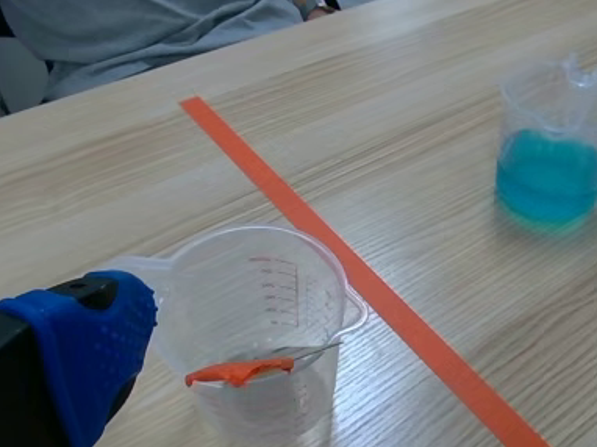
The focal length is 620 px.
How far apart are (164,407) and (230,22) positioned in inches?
25.05

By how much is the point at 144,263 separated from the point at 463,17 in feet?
1.62

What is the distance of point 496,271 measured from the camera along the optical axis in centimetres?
40.5

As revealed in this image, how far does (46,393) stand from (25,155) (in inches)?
18.01

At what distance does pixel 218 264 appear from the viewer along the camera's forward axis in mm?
325

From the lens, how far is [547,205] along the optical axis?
419 millimetres

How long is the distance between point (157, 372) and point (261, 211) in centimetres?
14.6

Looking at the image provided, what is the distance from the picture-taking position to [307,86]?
57.0 centimetres

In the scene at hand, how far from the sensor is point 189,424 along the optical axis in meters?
0.33

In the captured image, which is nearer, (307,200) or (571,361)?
(571,361)

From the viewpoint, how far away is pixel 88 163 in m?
0.50

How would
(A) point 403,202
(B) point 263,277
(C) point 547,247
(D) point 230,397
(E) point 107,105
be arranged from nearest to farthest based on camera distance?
1. (D) point 230,397
2. (B) point 263,277
3. (C) point 547,247
4. (A) point 403,202
5. (E) point 107,105

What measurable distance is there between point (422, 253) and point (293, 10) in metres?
0.59

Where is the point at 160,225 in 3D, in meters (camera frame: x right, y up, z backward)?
(-0.097, -0.002, -0.445)

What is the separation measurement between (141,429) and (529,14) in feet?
1.91

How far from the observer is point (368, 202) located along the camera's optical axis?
0.46 metres

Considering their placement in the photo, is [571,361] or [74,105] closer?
[571,361]

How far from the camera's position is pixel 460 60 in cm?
59.9

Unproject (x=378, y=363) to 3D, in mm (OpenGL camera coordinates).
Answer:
(48, -83, -358)

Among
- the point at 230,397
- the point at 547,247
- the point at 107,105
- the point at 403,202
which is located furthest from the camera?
the point at 107,105

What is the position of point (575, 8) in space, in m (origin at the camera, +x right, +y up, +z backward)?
(0.309, 0.240, -0.677)

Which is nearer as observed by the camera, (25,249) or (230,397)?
(230,397)

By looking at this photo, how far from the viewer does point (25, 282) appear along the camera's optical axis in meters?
0.41
